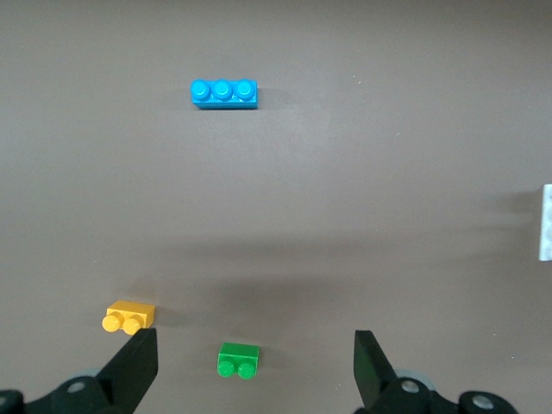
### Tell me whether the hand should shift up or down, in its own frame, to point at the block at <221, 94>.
up

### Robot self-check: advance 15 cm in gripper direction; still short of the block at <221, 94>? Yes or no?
yes

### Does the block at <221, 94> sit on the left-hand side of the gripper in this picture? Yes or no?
yes

